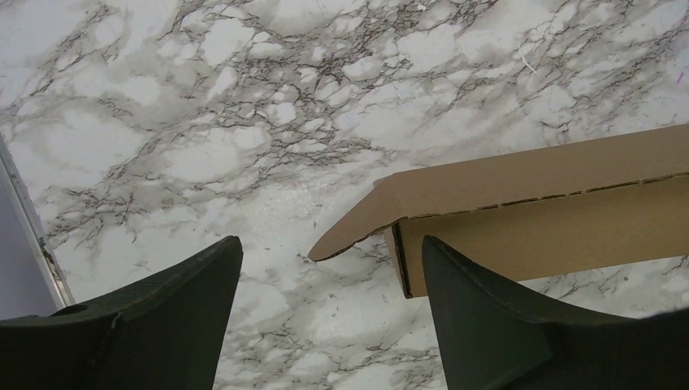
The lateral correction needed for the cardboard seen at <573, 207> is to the right.
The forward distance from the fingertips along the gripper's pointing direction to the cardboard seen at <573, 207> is 2.4 centimetres.
